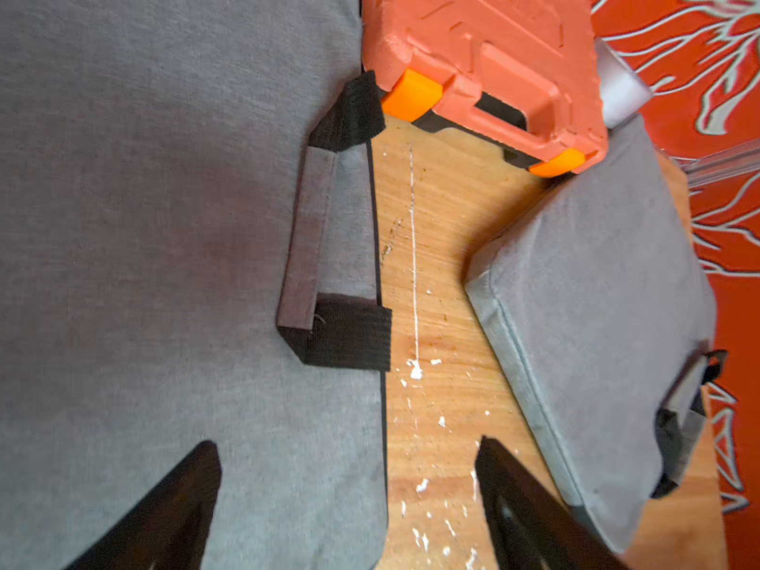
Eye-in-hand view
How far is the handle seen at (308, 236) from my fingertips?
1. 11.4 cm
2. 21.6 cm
1
